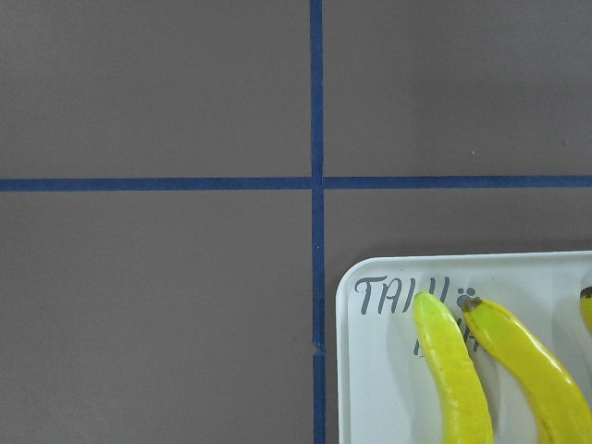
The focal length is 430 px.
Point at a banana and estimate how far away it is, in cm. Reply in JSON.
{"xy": [463, 401], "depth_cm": 32.8}
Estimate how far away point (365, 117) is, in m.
0.35
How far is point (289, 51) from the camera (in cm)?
34.1
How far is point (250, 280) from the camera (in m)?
0.35
